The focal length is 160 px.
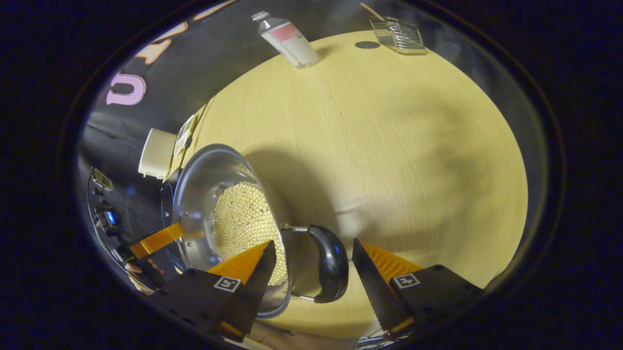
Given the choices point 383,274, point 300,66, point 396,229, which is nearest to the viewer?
point 383,274

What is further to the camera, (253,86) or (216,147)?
(253,86)

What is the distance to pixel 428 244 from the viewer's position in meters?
0.125

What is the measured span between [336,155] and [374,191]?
6.7cm

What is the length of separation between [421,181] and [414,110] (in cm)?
10.7

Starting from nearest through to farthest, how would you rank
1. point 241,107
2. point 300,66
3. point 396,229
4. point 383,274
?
point 383,274
point 396,229
point 300,66
point 241,107

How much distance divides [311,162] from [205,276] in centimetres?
18.1

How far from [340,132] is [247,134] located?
17.9cm

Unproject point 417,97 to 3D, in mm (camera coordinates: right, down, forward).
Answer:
(148, -130, 153)

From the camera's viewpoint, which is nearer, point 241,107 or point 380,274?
point 380,274

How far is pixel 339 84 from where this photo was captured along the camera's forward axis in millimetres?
207

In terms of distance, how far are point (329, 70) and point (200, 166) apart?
297 millimetres

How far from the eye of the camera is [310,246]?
177 mm

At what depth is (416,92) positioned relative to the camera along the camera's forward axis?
15.4 centimetres

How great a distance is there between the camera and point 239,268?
0.085 m

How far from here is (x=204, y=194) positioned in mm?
250

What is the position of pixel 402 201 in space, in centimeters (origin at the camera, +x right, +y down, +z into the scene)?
(9.8, 2.7, 14.9)

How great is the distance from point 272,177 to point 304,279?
0.564ft

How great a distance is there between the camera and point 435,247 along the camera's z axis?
0.119m

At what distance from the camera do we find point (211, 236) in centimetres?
25.8

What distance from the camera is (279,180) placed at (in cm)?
21.6

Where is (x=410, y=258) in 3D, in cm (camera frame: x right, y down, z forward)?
(11.2, 10.3, 13.0)

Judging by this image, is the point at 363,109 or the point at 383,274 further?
the point at 363,109
